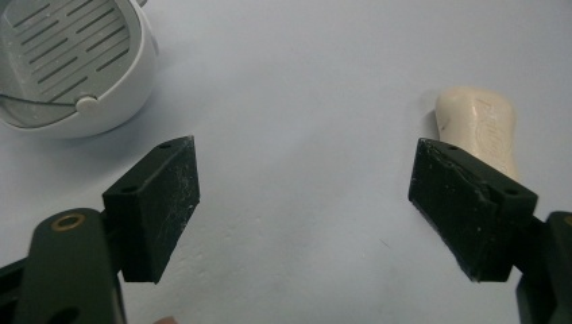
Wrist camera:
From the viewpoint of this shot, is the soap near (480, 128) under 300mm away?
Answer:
Yes
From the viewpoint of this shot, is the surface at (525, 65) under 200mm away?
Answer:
No
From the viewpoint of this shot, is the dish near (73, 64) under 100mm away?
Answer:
No
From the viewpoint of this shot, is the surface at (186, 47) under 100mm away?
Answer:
No
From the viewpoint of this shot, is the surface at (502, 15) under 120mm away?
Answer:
No
